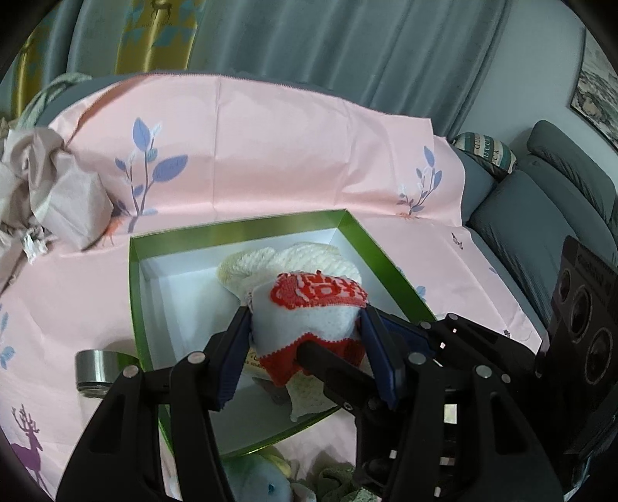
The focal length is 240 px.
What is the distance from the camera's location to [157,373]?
6.8 cm

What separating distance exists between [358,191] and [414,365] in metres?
0.446

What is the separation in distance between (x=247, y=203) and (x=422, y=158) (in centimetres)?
41.2

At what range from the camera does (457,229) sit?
611 mm

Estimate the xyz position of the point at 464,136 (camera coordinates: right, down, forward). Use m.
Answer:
(0.727, -0.547, 0.838)

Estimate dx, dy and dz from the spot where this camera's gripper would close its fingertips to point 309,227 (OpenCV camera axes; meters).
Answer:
(0.000, -0.067, 0.178)

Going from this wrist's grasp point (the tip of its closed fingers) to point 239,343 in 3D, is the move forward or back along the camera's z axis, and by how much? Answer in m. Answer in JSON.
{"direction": "back", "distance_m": 0.038}

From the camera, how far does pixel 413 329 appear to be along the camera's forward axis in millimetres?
119

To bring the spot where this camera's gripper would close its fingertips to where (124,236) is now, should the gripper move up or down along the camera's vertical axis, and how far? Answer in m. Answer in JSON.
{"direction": "up", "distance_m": 0.056}

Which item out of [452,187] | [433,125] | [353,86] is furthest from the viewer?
[433,125]

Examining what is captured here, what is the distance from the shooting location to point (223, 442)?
143 millimetres

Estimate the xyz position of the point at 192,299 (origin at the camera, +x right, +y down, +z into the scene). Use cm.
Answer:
(-12.7, 5.1, 23.2)

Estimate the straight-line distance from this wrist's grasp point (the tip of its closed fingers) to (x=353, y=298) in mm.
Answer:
29

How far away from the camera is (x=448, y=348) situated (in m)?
0.113

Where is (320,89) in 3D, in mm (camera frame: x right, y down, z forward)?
(23, -353, 423)

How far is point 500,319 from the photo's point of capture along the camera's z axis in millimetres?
382

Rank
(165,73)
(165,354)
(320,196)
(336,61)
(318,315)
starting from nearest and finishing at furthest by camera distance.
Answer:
(318,315), (165,354), (165,73), (320,196), (336,61)

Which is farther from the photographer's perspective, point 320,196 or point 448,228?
point 448,228

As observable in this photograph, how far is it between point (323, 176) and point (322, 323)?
36.4 cm

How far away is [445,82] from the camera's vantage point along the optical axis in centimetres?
85.3

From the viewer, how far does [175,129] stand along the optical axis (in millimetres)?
269

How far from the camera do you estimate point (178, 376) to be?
61mm

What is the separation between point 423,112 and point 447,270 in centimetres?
99.7

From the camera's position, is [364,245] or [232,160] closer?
[364,245]

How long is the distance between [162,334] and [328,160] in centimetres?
37.5

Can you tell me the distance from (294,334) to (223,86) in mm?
378

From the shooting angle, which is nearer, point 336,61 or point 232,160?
point 232,160
